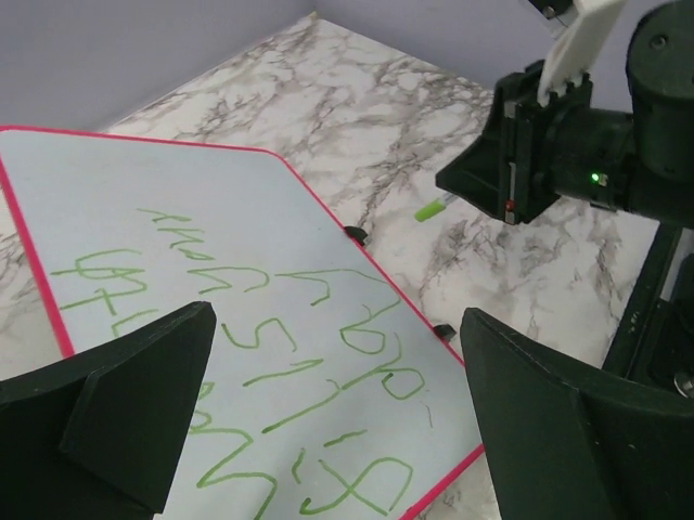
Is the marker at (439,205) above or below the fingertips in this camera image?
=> Above.
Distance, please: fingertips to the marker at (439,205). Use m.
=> 0.293 metres.
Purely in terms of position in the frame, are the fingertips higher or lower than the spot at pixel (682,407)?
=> Higher.
